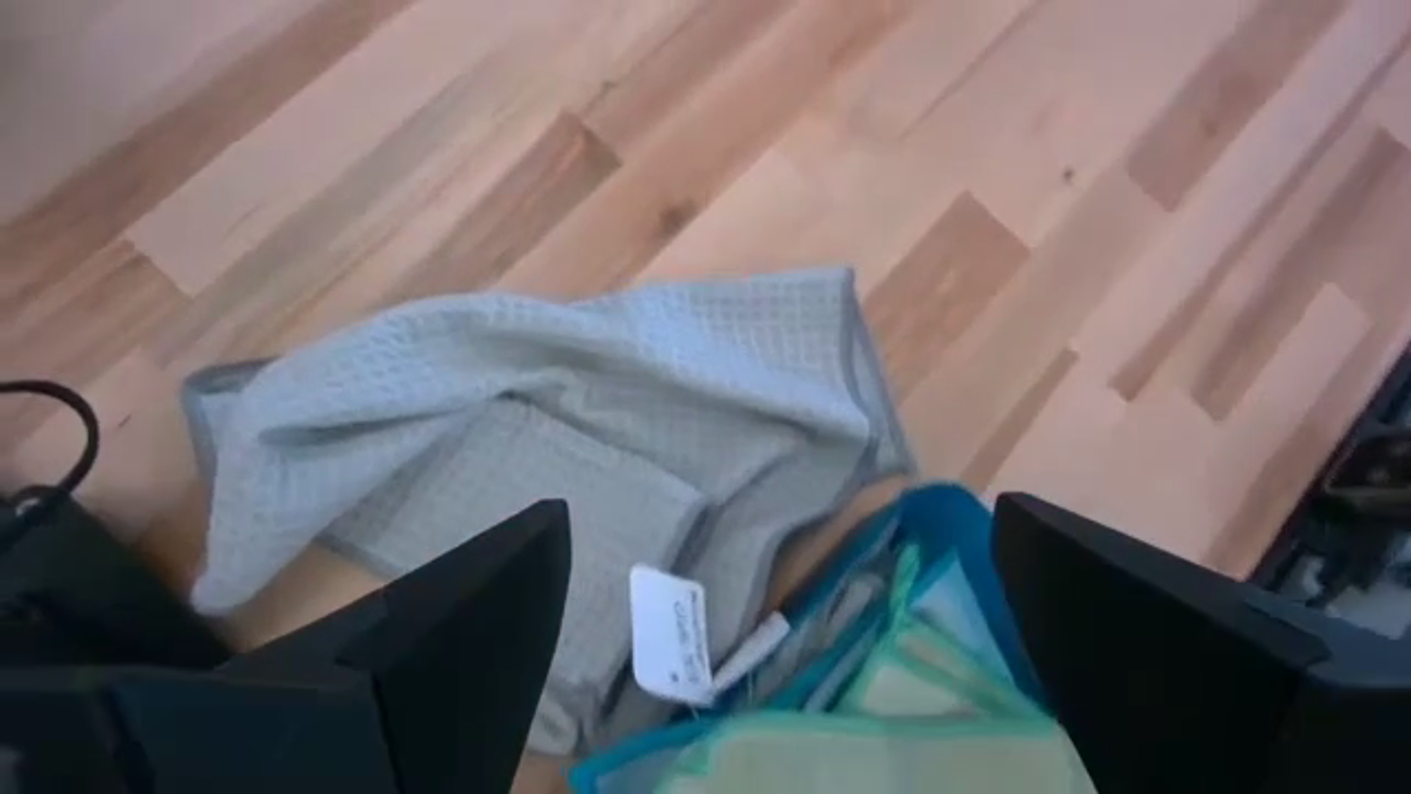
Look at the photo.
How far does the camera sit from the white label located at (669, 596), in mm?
272 millimeters

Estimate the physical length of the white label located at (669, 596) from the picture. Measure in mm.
48 millimeters

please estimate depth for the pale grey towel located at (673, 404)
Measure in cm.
31.3 centimeters

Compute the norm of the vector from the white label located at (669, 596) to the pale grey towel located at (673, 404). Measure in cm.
8.4 centimeters

